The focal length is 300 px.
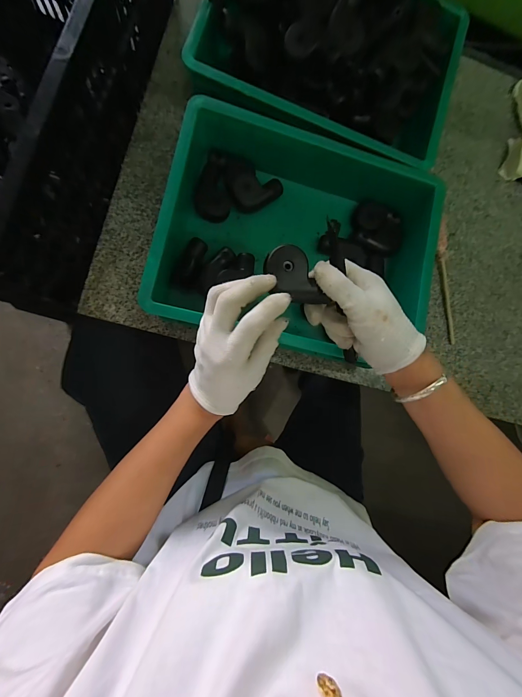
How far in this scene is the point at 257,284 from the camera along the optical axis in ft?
0.843

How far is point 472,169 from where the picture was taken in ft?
1.645

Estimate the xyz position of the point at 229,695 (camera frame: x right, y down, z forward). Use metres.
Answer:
(-0.018, 0.197, 0.171)

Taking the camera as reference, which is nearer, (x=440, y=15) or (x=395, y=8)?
(x=395, y=8)

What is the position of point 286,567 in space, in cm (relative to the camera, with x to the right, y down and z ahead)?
(2.1, 17.9, 24.6)

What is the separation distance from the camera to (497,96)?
521 millimetres

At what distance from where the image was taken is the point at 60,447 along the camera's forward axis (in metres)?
1.143

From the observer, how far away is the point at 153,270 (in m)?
0.329

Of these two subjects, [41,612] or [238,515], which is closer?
[41,612]

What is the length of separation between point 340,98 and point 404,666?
0.564 m

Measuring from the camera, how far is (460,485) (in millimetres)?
313

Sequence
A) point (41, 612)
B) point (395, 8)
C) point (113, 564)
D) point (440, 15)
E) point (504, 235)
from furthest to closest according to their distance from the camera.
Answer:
point (504, 235)
point (440, 15)
point (395, 8)
point (113, 564)
point (41, 612)

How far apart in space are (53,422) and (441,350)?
4.196 ft

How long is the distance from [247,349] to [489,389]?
0.439 meters

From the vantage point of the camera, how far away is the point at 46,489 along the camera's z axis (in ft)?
3.663

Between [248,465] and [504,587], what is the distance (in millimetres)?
303

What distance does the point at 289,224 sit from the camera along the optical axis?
44.7cm

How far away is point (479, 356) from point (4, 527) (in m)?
1.519

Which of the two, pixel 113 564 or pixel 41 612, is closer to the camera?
pixel 41 612

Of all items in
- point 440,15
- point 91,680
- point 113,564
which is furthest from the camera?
point 440,15

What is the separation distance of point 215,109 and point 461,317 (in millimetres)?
457

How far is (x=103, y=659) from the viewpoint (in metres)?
0.200

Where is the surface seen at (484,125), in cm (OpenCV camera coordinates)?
(38.1, -38.0, 51.3)
